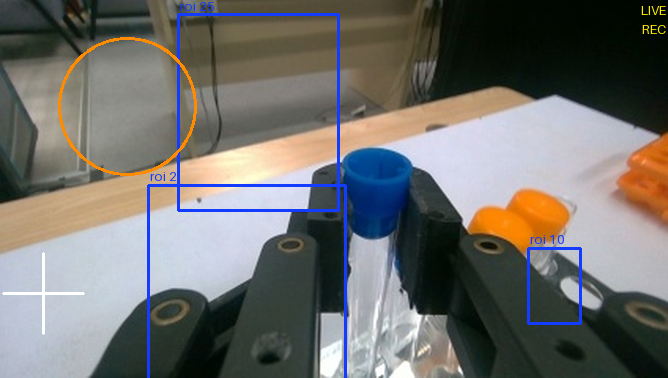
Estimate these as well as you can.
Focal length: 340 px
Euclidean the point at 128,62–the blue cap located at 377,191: 314.3 centimetres
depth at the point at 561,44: 111.5 centimetres
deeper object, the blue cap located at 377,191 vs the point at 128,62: The point at 128,62
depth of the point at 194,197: 35.0 centimetres
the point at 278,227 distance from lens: 29.5 centimetres
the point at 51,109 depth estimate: 190.5 centimetres
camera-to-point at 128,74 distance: 241.2 centimetres
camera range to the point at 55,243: 26.5 centimetres
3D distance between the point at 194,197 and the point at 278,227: 11.2 centimetres
